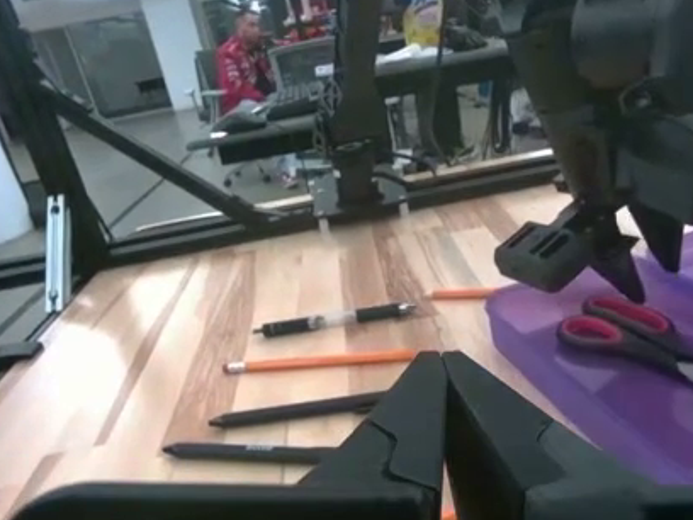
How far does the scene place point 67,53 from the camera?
4.590m

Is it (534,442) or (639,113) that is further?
(639,113)

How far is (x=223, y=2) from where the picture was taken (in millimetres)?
4422

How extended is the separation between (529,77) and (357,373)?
24.1 centimetres

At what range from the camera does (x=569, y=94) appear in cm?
29.8

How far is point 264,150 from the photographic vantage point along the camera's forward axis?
120.8 centimetres

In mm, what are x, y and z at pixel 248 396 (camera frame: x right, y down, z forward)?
(-73, 104, 421)

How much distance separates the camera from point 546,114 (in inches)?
12.38

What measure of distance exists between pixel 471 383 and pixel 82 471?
14.62 inches

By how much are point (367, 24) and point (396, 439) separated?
1.872 ft

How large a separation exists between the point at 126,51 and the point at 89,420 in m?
4.825

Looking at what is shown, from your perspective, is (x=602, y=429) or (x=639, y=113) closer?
(x=639, y=113)

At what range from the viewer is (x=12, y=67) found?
2.147ft

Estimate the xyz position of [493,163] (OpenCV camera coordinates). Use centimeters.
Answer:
(21.9, -14.2, 80.7)

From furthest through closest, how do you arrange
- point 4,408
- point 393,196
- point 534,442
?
point 393,196, point 4,408, point 534,442

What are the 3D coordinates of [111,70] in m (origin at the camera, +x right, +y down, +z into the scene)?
(-1.900, -1.536, 4.654)

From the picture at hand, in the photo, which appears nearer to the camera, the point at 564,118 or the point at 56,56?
the point at 564,118

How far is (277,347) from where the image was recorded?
48.1cm

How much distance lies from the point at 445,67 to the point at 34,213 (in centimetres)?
351.1

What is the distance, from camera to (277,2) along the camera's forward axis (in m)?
4.135

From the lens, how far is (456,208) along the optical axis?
2.385ft

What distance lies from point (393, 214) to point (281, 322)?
29.2cm

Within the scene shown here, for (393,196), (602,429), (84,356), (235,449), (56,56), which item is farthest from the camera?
(56,56)
